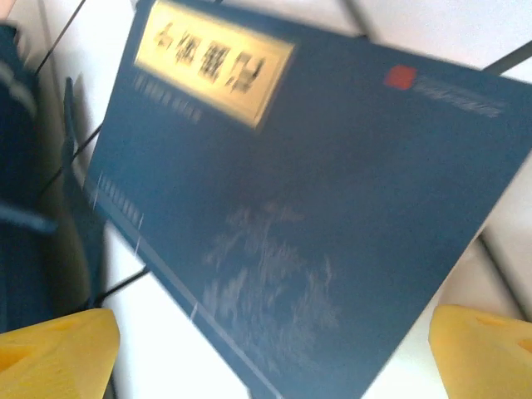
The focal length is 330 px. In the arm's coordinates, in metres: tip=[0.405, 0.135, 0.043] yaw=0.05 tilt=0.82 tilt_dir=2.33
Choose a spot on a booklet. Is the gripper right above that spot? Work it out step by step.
Booklet: at (316, 183)
Spot straight below the gripper: (306, 312)
Gap right in the picture: about 0.007 m
Gap up in the picture: about 0.043 m
Picture right, in the arm's axes = (cos(yaw), sin(yaw)) = (cos(0.05), sin(0.05)) = (0.999, 0.050)
Picture up, in the arm's axes = (-sin(yaw), cos(yaw)) = (-0.050, 0.999)
Move = gap right * picture right + gap up * picture up = 0.007 * (0.999, 0.050) + 0.043 * (-0.050, 0.999) = (0.005, 0.043) m
Goal = tip + move = (0.405, 0.135) + (0.005, 0.043) = (0.410, 0.178) m
Distance to move = sqrt(0.005^2 + 0.043^2) = 0.043 m
Lined up (within 0.02 m)? 0.043 >= 0.02, so no
